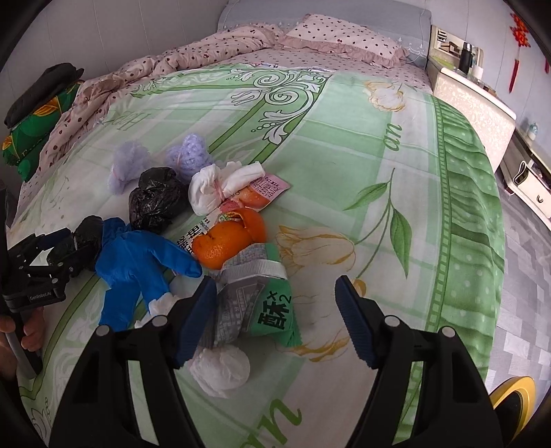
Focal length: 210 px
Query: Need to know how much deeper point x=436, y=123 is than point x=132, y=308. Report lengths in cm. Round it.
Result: 10 cm
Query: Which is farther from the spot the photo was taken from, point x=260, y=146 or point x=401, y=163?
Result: point x=260, y=146
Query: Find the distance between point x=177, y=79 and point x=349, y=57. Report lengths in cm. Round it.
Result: 102 cm
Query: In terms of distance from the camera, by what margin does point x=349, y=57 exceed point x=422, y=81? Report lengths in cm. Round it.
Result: 27 cm
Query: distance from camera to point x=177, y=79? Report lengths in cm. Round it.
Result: 48 cm
